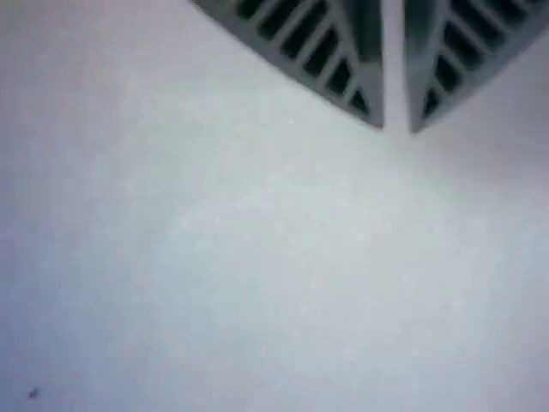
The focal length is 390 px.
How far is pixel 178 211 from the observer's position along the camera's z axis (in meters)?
0.147

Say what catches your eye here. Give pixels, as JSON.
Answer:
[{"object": "white paper", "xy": [215, 258]}]
